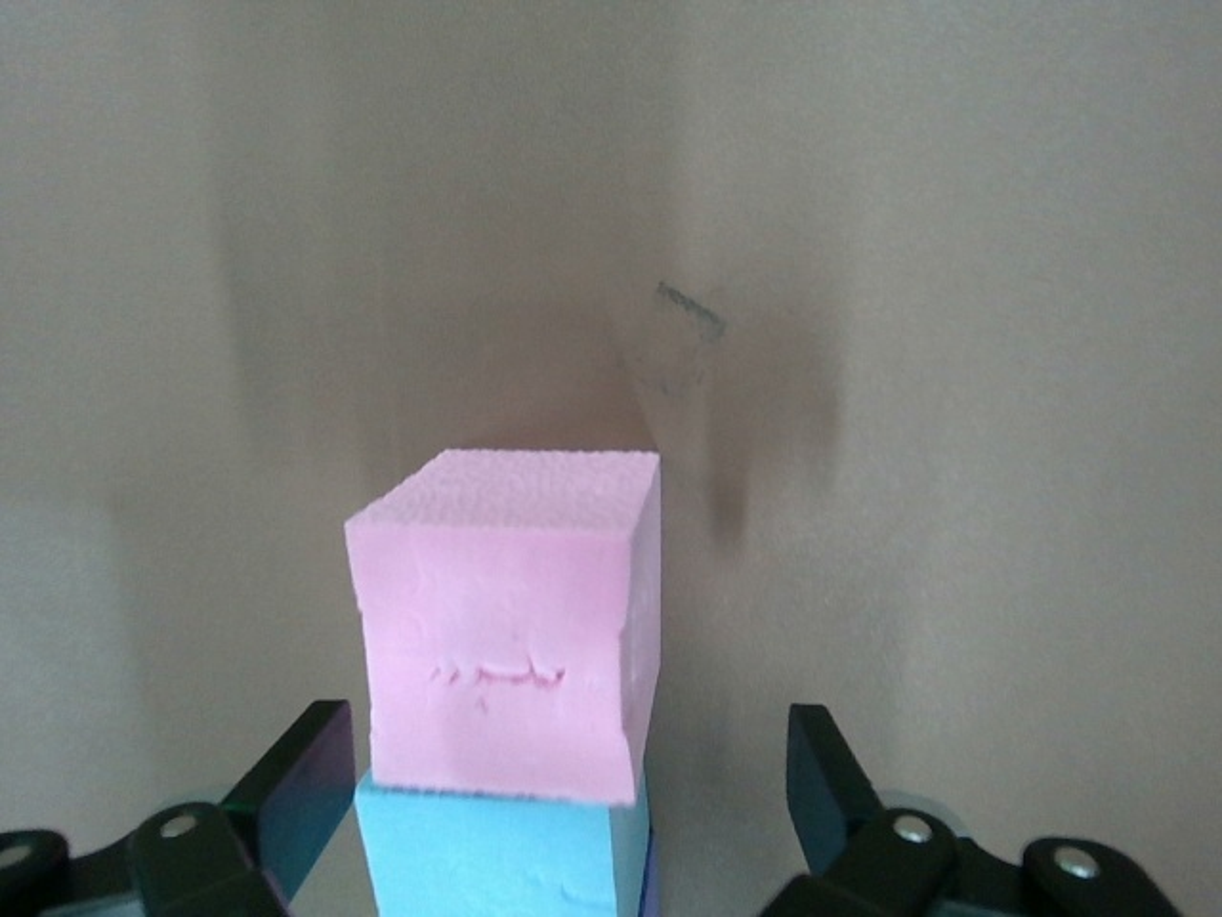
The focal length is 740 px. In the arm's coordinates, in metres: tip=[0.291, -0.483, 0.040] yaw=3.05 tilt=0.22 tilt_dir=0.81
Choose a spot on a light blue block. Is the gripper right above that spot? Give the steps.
Light blue block: at (451, 854)
Spot straight below the gripper: (570, 746)
Offset right in the image ≈ -0.027 m
Offset up in the image ≈ -0.024 m
Image right, in the arm's axes = (cos(yaw), sin(yaw)) = (cos(3.05), sin(3.05)) = (-0.996, 0.091)
Image up, in the arm's axes = (-sin(yaw), cos(yaw)) = (-0.091, -0.996)
Move = offset right × image right + offset up × image up = -0.027 × (-0.996, 0.091) + (-0.024) × (-0.091, -0.996) = (0.029, 0.021) m
Target = tip + move = (0.291, -0.483) + (0.029, 0.021) = (0.320, -0.462) m
Distance to move = √(0.029² + 0.021²) = 0.036 m
Lined up (within 0.02 m)? 0.036 ≥ 0.02, so no
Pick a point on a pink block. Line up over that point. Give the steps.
Pink block: at (506, 568)
Spot straight below the gripper: (570, 746)
Offset right in the image ≈ -0.009 m
Offset up in the image ≈ 0.046 m
Image right, in the arm's axes = (cos(yaw), sin(yaw)) = (cos(3.05), sin(3.05)) = (-0.996, 0.091)
Image up, in the arm's axes = (-sin(yaw), cos(yaw)) = (-0.091, -0.996)
Move = offset right × image right + offset up × image up = -0.009 × (-0.996, 0.091) + 0.046 × (-0.091, -0.996) = (0.005, -0.047) m
Target = tip + move = (0.291, -0.483) + (0.005, -0.047) = (0.296, -0.530) m
Distance to move = √(0.005² + (-0.047)²) = 0.047 m
Lined up before moving (within 0.02 m)? 0.047 ≥ 0.02, so no
